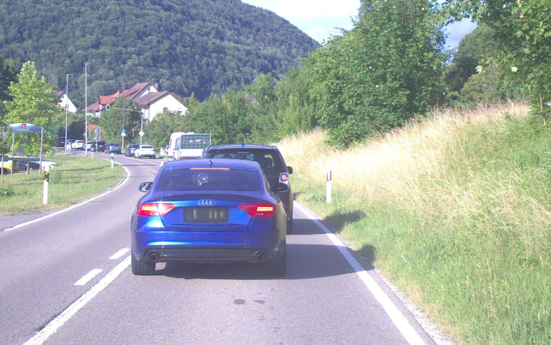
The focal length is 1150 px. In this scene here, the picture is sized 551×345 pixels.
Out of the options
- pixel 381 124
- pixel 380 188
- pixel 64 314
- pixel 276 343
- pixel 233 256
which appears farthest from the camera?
pixel 381 124

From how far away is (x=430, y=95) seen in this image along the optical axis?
52.2 metres

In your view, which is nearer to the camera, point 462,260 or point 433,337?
point 433,337

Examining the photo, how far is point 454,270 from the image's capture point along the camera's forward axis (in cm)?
1204

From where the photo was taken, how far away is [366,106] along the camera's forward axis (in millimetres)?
52786

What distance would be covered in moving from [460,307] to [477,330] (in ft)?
3.83

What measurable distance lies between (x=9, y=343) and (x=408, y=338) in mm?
3150

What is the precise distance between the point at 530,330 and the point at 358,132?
5089cm

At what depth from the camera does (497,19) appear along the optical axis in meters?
22.2

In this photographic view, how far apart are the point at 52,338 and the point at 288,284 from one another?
4.25 metres

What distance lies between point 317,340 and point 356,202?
60.4ft

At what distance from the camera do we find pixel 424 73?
51.2 meters

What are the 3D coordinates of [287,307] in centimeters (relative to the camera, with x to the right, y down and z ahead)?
(11, 128, 1109)

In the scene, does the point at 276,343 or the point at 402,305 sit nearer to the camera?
the point at 276,343

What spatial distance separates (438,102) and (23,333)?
45.3 m

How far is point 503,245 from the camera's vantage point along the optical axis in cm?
1442

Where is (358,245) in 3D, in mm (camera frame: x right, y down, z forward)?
(1321, 1162, 18489)

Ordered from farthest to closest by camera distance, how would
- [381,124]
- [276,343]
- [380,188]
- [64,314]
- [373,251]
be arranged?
1. [381,124]
2. [380,188]
3. [373,251]
4. [64,314]
5. [276,343]

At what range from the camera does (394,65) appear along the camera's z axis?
5297cm

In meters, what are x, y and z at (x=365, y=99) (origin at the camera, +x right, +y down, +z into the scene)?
(4.51, -3.63, 57.88)

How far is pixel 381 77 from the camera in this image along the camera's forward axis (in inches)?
2046

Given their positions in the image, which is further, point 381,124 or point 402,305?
point 381,124

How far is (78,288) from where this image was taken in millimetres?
12390
